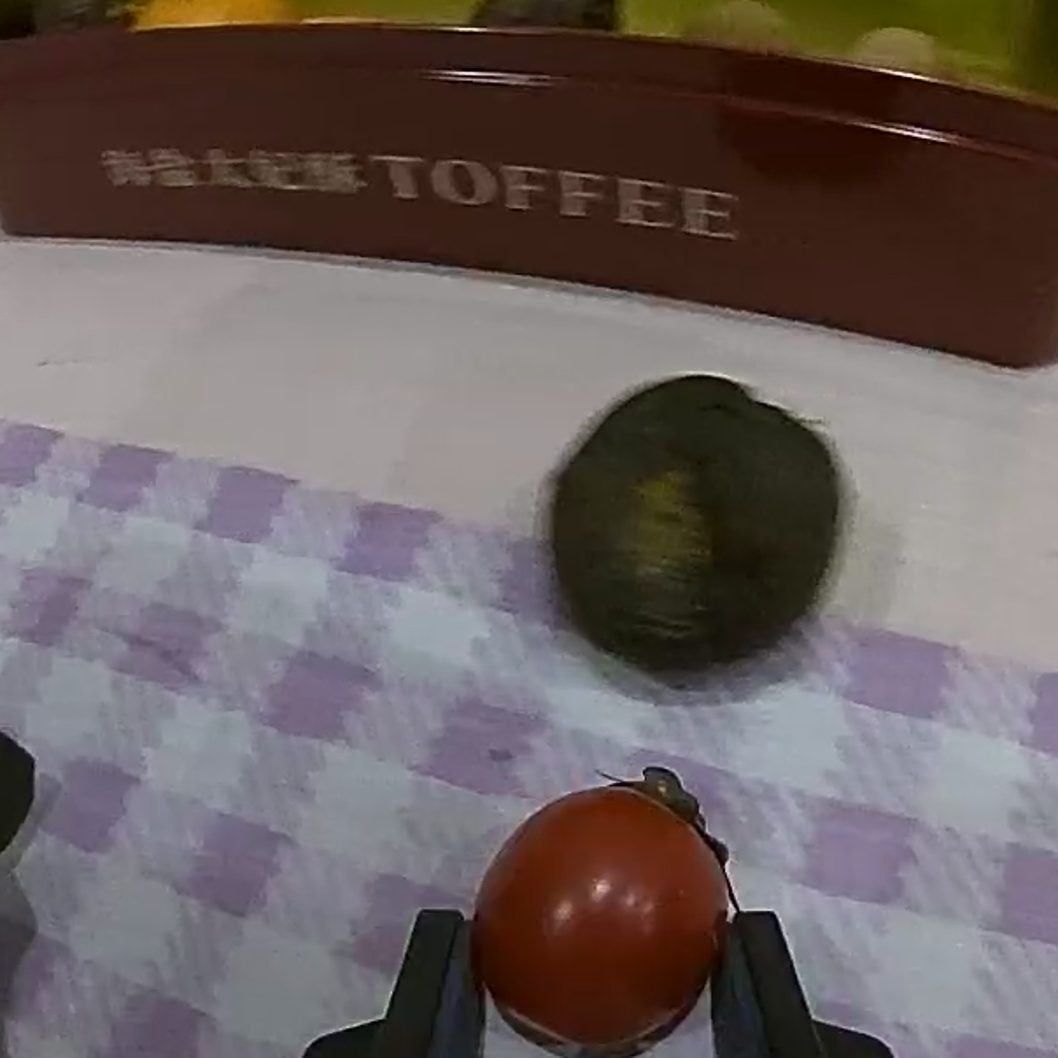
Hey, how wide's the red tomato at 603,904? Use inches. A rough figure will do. It's about 1 inch across.
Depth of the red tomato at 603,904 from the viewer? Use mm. Depth: 110 millimeters.
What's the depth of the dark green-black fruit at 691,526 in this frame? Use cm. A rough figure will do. The depth is 13 centimeters.
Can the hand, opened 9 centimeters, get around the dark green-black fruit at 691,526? Yes.
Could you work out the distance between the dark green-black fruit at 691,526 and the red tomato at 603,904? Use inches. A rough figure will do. They're about 2 inches apart.
